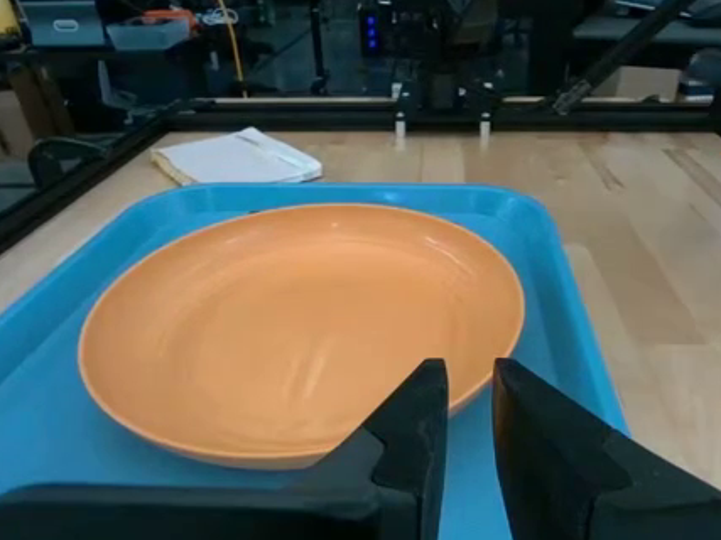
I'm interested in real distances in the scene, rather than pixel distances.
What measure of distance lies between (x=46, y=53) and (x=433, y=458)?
207.1 cm

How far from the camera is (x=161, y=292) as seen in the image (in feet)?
1.214

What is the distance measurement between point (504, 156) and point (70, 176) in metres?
0.465

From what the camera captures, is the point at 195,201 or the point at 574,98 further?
the point at 574,98

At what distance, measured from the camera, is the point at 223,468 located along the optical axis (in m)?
0.266

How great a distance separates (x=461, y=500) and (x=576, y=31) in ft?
3.392

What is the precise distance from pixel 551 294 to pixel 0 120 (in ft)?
10.462

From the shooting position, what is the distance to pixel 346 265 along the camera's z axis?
414 mm

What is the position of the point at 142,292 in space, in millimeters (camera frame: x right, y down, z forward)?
(-137, 15, 361)

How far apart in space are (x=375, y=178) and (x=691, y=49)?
73.0 centimetres

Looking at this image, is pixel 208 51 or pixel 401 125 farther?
pixel 208 51

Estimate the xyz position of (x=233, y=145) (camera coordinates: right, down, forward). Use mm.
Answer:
(-148, -146, 671)

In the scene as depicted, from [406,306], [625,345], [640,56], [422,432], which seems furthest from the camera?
[640,56]

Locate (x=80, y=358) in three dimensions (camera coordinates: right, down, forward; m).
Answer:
(-0.143, 0.046, 0.295)

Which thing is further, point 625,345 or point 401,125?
point 401,125

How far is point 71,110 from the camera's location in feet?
9.671

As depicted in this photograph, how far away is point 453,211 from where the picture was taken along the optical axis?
0.495 meters

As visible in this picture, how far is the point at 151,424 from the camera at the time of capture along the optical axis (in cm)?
27.1

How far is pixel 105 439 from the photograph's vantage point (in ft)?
0.946

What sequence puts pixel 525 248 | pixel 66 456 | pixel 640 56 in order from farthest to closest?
1. pixel 640 56
2. pixel 525 248
3. pixel 66 456

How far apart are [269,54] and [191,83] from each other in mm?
1488

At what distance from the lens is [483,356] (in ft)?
0.968

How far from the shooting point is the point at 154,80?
223.9 centimetres
